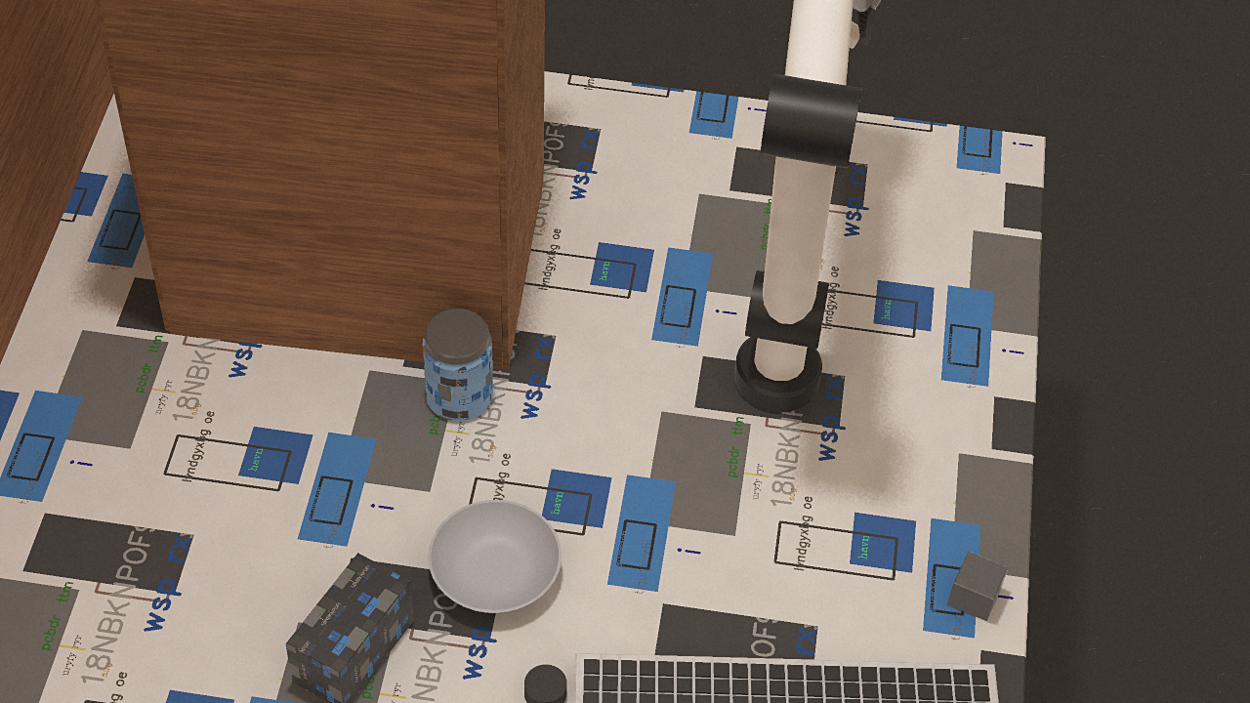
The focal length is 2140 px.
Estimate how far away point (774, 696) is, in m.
2.179
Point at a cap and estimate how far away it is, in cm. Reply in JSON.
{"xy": [545, 684], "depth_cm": 216.9}
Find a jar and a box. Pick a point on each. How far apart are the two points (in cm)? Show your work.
Jar: at (458, 364), depth ≈ 231.2 cm
Box: at (351, 631), depth ≈ 213.4 cm
Difference across the image ≈ 28.1 cm
Depth difference = 231.2 − 213.4 = 17.8 cm
Total distance = √(difference across the image² + depth difference²) = √(28.1² + 17.8²) = 33.3 cm
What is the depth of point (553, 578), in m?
2.234
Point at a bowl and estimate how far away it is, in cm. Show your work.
Location: (494, 556)
Edges: (428, 556), (561, 556)
Apparent size = 561 − 428 = 133 px
Physical size ≈ 14.0 cm
Distance = focal length × physical size / apparent size = 2140 × 14.0 / 133 = 225.3 cm
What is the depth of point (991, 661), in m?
2.229
